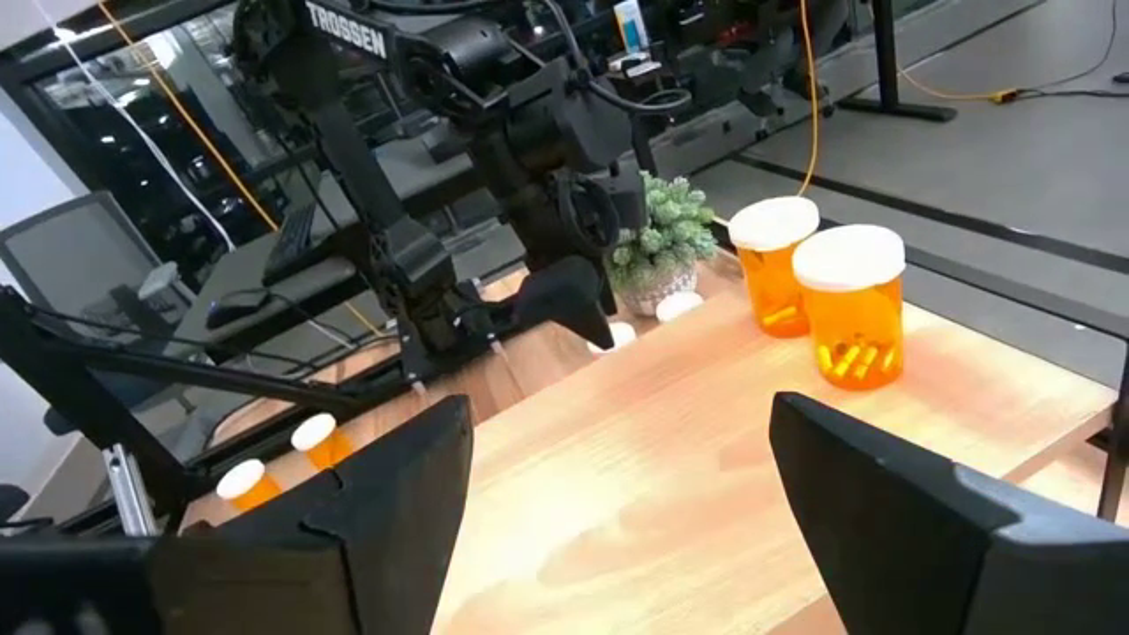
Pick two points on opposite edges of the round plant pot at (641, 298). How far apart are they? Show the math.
Real size ≈ 8.2 cm
Edges: (626, 307), (696, 281)
Size in the image = √((696 − 626)² + (307 − 281)²) = 75 px
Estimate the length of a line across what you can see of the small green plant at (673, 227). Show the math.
Real size ≈ 12.4 cm
Edges: (648, 288), (691, 185)
Size in the image = √((691 − 648)² + (288 − 185)²) = 112 px
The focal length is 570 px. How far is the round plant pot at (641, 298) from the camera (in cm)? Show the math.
Distance from the camera = focal length × real size / size in the image = 570 × 8.2 / 75 = 62.3 cm
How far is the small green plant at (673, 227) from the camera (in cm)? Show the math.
Distance from the camera = focal length × real size / size in the image = 570 × 12.4 / 112 = 63.1 cm
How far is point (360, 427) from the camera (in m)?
0.675
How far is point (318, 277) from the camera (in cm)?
105.9
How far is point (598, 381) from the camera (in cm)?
34.8
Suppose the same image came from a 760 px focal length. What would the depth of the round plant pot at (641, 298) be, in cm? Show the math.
Distance from the camera = focal length × real size / size in the image = 760 × 8.2 / 75 = 83.1 cm
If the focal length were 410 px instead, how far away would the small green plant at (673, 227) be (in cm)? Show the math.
Distance from the camera = focal length × real size / size in the image = 410 × 12.4 / 112 = 45.4 cm
